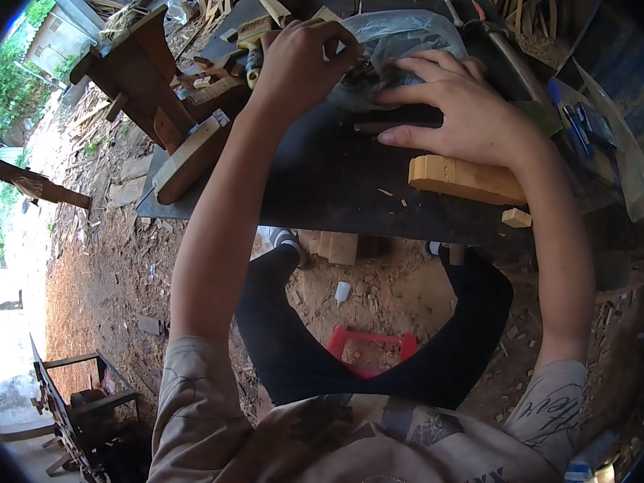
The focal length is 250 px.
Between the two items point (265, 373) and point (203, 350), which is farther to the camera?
point (265, 373)

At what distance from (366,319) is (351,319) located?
6.5 centimetres

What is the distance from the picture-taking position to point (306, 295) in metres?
1.077

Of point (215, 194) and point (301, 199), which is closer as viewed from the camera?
point (215, 194)

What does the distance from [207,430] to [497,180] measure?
1.109 ft

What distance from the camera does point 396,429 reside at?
25.6cm

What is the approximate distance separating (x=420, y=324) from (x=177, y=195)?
38.44 inches

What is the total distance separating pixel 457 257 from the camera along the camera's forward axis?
1.810ft

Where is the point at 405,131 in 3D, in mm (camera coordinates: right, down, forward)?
(74, -98, 195)

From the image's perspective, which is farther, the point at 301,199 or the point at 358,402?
the point at 358,402

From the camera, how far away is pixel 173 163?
242mm

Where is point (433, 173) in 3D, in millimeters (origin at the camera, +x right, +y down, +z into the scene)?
(92, -57, 185)

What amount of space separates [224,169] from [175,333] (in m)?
0.178

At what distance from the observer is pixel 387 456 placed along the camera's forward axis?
18.1cm

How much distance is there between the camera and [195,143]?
0.240m

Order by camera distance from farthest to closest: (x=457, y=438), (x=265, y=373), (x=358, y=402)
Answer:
(x=265, y=373)
(x=358, y=402)
(x=457, y=438)

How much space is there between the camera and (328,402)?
1.129ft

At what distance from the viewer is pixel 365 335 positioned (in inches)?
38.80

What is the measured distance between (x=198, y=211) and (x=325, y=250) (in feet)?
2.438

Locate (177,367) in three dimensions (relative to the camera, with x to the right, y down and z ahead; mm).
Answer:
(-140, 120, 186)

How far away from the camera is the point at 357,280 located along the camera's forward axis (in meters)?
1.025

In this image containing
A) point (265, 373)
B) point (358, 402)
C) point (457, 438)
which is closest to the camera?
point (457, 438)

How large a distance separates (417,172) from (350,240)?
693mm
